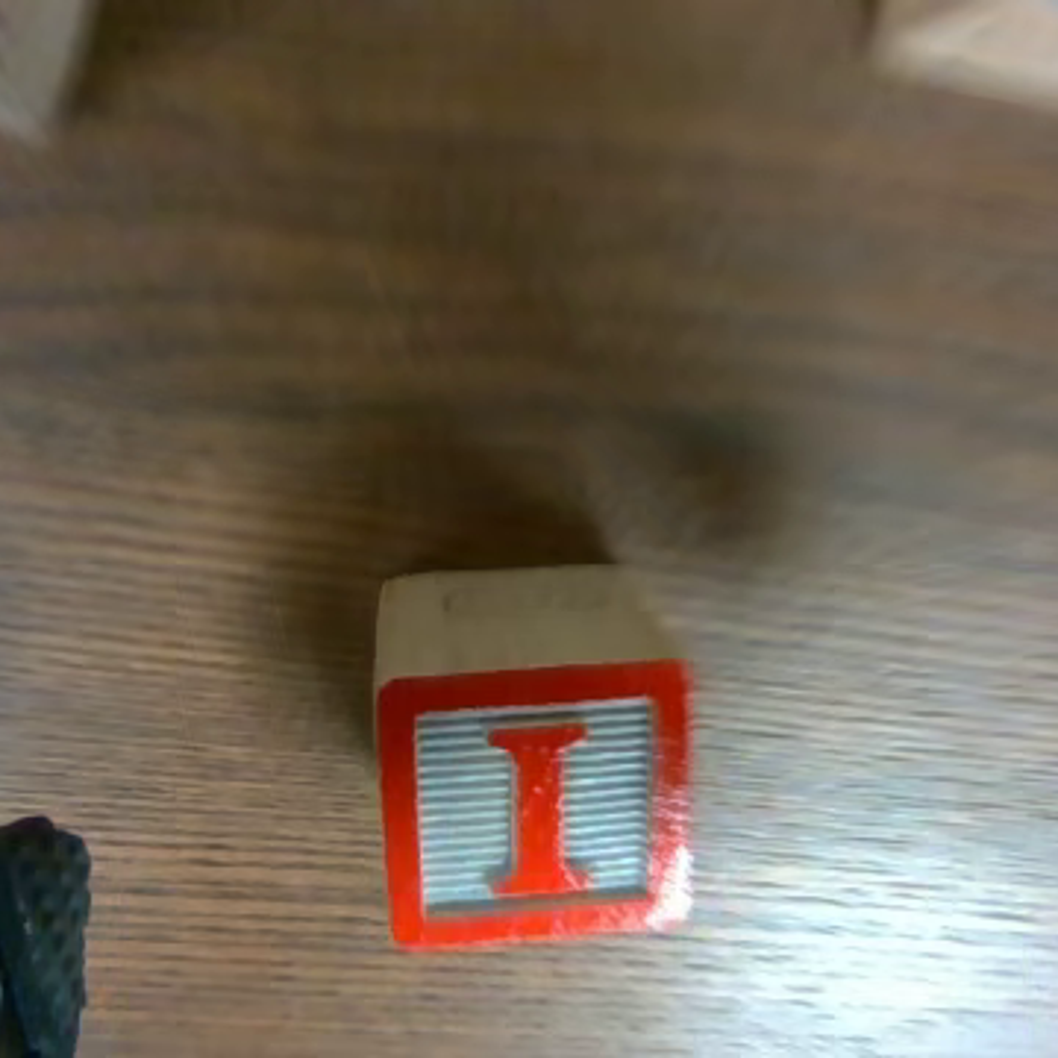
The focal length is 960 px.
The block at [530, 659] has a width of 2.9 centimeters.
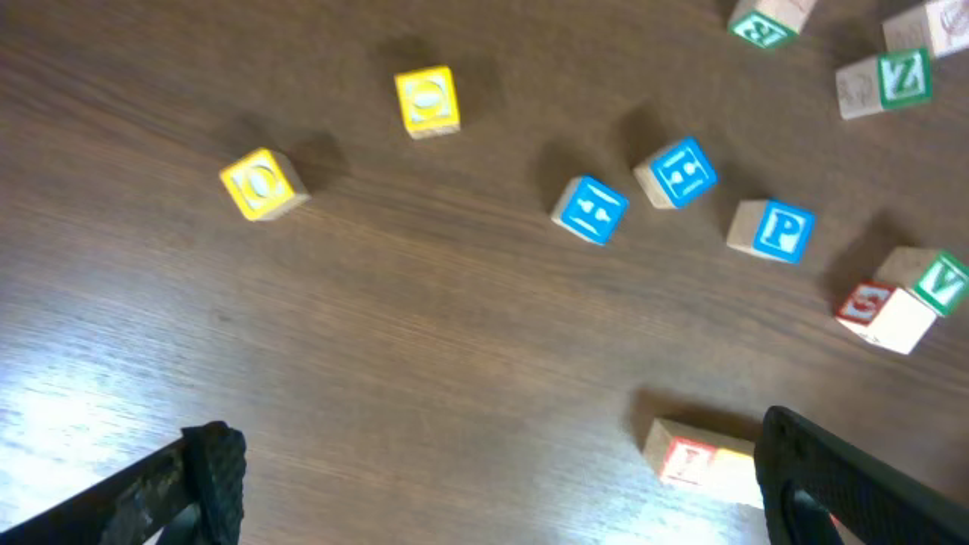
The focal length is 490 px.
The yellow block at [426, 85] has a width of 3.1 centimeters.
